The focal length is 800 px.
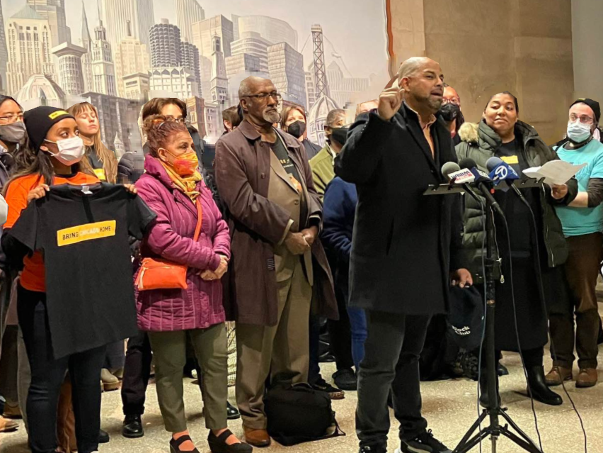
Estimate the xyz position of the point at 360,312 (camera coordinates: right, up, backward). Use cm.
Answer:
(35, -51, -473)

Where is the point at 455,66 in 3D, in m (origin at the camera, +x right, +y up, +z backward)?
(1.65, 1.71, -8.53)

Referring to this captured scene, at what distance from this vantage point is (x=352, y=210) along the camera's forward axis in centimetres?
460

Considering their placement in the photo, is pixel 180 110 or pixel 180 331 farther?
pixel 180 110

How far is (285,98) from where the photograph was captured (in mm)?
7824

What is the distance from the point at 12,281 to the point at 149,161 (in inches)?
39.3

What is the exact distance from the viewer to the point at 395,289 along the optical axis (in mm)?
3152

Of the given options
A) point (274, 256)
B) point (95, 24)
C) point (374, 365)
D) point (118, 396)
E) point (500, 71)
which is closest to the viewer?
point (374, 365)

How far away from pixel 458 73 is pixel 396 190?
226 inches

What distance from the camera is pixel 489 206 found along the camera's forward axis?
9.43ft

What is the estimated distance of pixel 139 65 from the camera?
708 centimetres

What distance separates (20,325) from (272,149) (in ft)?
4.87

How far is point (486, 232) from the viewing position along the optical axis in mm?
2997

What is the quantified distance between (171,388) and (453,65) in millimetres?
5853

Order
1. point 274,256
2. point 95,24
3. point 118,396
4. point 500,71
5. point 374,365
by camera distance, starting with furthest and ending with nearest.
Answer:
point 500,71 > point 95,24 > point 118,396 > point 274,256 > point 374,365

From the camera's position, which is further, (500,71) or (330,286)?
(500,71)

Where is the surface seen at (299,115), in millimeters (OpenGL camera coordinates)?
(-18, 831, -5996)

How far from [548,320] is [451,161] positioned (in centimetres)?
208

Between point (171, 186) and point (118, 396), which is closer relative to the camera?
point (171, 186)

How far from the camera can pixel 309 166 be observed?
4.28m

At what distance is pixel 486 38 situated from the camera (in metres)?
8.68

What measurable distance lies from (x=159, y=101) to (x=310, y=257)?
49.0 inches

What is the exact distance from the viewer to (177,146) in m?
3.75
